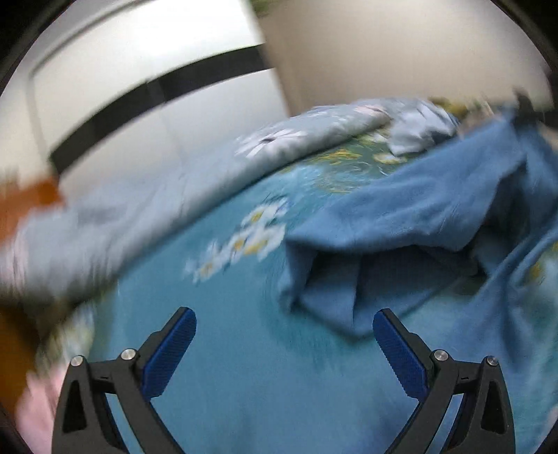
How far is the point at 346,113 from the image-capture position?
2.183 ft

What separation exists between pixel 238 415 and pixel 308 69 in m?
3.526

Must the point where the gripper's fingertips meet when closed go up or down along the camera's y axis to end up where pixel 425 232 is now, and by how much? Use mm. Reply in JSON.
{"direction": "up", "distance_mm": 45}

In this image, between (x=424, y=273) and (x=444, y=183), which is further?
(x=424, y=273)

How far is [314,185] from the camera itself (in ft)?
1.404

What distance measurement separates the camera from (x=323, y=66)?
6.979ft

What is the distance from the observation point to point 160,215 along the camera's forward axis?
0.462 meters

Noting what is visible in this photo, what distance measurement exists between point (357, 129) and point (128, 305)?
0.801 m

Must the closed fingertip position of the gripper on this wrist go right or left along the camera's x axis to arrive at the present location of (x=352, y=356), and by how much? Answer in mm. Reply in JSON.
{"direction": "right", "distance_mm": 58}

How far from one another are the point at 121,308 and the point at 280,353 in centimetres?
34.1

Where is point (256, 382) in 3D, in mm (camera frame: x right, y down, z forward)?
(-24, 124, 164)

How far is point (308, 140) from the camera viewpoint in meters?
0.567

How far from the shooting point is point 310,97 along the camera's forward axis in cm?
272.2

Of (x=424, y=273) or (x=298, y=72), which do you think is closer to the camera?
(x=424, y=273)

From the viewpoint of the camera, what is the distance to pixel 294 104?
3.096 m

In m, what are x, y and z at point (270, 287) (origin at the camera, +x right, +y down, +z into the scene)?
(-0.015, 0.051, 0.256)

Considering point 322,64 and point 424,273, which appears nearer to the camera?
point 424,273

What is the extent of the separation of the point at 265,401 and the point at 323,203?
308 mm

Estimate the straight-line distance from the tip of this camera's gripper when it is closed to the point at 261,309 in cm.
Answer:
11.2

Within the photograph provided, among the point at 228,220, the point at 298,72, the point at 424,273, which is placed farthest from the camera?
the point at 298,72

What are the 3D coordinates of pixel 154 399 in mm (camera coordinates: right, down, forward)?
(-145, 175, 163)

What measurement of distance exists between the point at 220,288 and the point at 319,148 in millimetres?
506

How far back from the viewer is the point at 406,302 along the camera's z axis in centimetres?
16.8

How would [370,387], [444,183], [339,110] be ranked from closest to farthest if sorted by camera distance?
1. [370,387]
2. [444,183]
3. [339,110]

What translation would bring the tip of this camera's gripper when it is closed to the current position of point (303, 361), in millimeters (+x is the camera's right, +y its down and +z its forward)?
(19, 65, 34)

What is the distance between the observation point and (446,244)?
0.483 feet

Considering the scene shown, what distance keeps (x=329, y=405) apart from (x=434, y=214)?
0.174 meters
